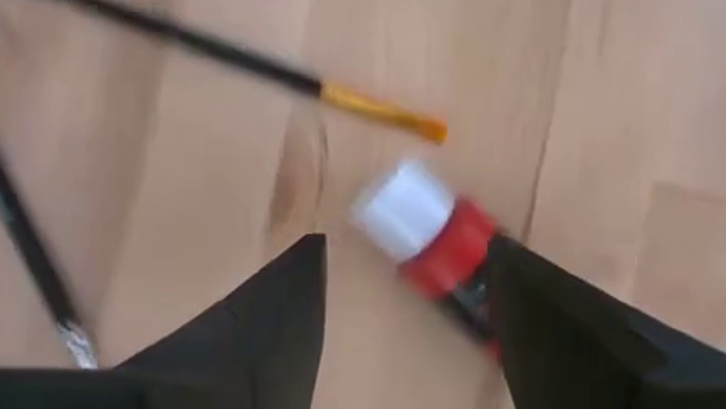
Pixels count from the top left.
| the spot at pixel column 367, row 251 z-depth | 0.19 metres |
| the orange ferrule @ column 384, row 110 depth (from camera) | 0.18 metres |
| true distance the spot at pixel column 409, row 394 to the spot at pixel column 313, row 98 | 0.11 metres |
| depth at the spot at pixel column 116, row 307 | 0.17 metres |
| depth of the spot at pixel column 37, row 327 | 0.17 metres |
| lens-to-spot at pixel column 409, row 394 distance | 0.19 metres |
